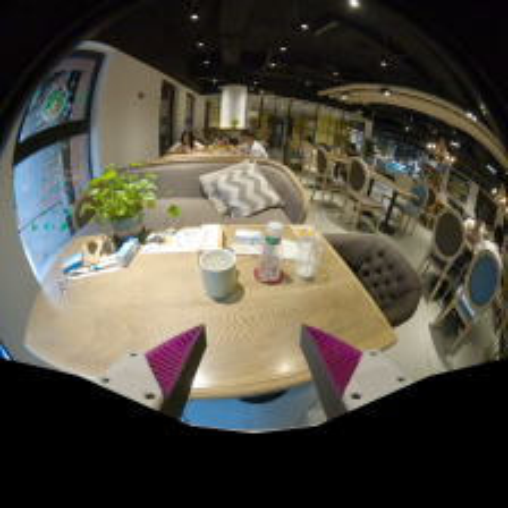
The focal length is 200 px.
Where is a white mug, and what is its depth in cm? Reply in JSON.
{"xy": [225, 273], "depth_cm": 43.7}
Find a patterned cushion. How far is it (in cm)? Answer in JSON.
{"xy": [246, 193], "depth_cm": 134.9}
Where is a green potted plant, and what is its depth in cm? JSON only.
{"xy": [121, 200], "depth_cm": 52.6}
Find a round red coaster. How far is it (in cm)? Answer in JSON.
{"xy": [282, 275], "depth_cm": 57.6}
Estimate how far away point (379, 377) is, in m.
0.068
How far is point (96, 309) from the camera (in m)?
0.385
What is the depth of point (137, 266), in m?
0.547
